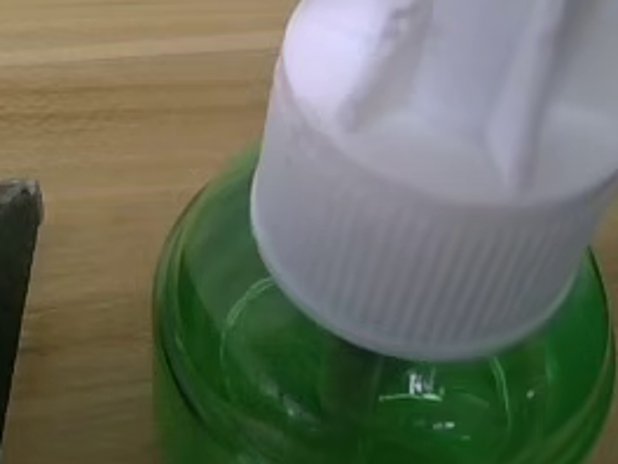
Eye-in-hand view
The point at 122,108 further away than the point at 382,305? (yes/no)
yes
The point at 546,261 further away than the point at 15,190? (yes/no)
no
Need depth of the point at 277,263 from the camera.
75mm
How far is the point at 298,26 from me, looking through this camera?
64mm
